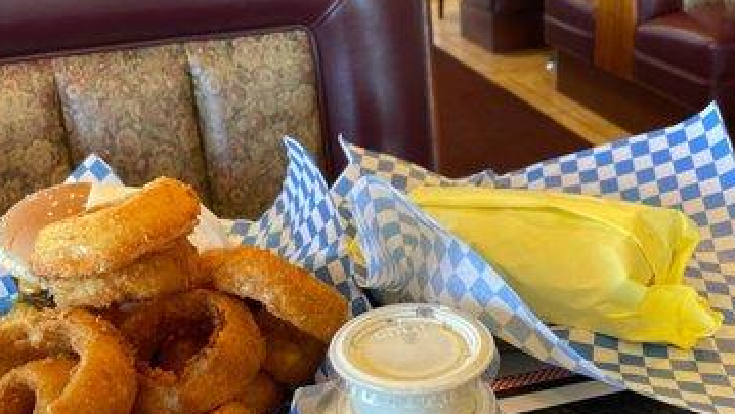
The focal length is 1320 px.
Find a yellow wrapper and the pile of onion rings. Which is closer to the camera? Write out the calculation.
Yellow wrapper: at (582, 257), depth ~ 59.4 cm
Pile of onion rings: at (119, 359), depth ~ 53.5 cm
Depths: 53.5 < 59.4
Answer: pile of onion rings
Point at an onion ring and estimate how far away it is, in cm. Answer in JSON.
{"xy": [13, 347], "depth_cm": 56.7}
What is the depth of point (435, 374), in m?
0.52
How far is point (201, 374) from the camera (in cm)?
54.4
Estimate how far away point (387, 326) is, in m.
0.55
